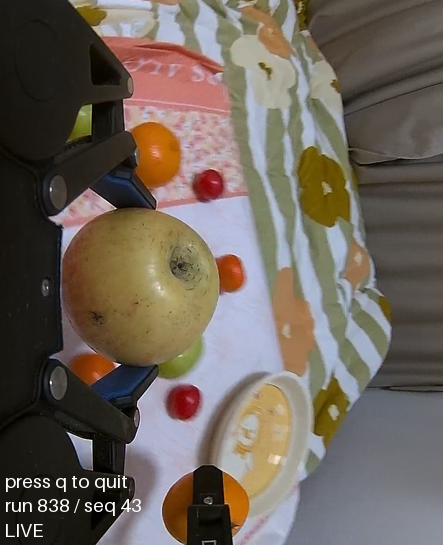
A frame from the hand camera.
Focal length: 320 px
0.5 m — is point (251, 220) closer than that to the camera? Yes
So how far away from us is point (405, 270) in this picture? About 1.234 m
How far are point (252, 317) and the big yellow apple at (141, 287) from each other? About 0.287 m
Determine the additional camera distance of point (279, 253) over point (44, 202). About 0.685 m
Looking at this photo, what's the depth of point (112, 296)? About 0.107 m
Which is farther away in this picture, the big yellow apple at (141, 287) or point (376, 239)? Point (376, 239)
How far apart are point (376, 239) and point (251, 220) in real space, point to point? About 1.089 m
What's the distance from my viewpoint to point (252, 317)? About 0.384 m
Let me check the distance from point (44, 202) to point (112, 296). About 0.054 m
